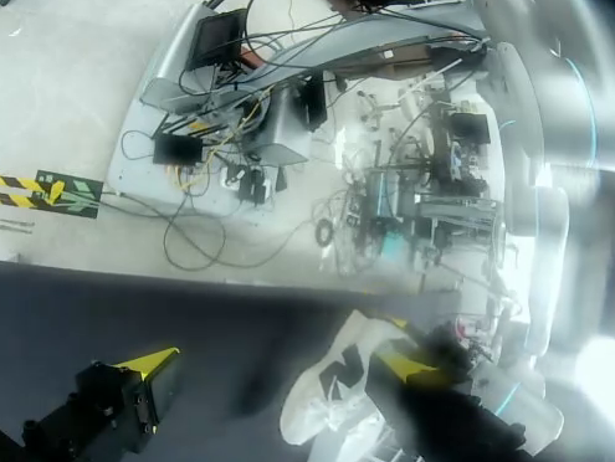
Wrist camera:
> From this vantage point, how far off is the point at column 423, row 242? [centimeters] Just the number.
284.1
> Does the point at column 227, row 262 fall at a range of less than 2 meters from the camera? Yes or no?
Yes.
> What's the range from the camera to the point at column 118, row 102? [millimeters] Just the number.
773
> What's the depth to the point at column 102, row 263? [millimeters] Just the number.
777
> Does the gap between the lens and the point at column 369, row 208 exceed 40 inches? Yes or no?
Yes.
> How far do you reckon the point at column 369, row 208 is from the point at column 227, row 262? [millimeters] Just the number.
1385
